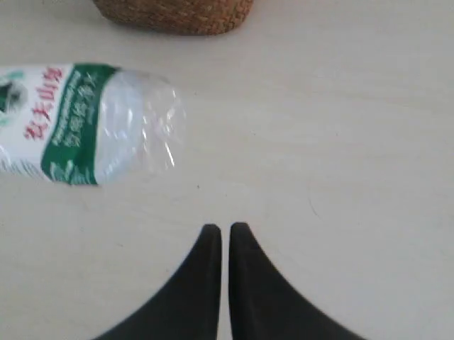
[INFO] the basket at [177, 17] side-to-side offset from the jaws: left by 4.2 centimetres
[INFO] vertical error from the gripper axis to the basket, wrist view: up by 7.9 centimetres
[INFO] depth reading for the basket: 32.9 centimetres
